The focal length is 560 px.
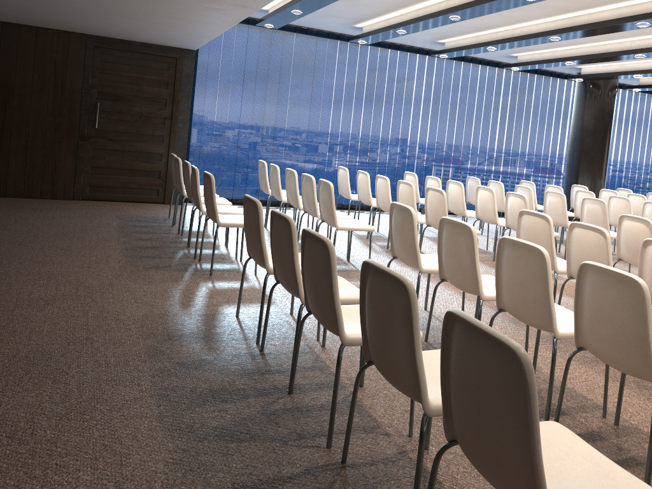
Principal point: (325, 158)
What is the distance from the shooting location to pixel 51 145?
809cm

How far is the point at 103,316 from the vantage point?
12.2ft

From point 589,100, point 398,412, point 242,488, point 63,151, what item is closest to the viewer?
point 242,488

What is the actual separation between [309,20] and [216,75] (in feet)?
5.80

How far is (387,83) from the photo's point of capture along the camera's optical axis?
33.8 ft

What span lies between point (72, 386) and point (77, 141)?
243 inches

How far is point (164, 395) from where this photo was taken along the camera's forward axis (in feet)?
8.95

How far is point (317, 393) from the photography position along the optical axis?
2909mm

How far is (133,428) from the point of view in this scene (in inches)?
95.0

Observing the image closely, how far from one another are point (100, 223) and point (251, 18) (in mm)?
4329

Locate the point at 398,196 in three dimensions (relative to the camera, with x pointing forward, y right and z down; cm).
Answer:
(680, 88, 46)

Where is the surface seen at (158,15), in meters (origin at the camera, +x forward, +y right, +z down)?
(6.12, -1.84, -1.57)

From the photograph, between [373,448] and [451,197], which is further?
[451,197]

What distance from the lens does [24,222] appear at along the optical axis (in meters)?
6.39

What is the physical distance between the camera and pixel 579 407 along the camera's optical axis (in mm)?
3054

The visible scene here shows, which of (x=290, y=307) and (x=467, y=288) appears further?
(x=290, y=307)

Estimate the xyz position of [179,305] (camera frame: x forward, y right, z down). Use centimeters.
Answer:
(408, -107, 107)

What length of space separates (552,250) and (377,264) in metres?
2.91

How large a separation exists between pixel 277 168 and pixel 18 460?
5127 millimetres

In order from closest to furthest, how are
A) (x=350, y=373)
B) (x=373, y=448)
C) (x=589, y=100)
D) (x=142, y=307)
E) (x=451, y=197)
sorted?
(x=373, y=448), (x=350, y=373), (x=142, y=307), (x=451, y=197), (x=589, y=100)

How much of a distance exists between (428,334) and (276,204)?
6.10 m

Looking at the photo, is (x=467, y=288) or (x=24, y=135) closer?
(x=467, y=288)

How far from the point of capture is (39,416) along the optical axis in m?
2.43
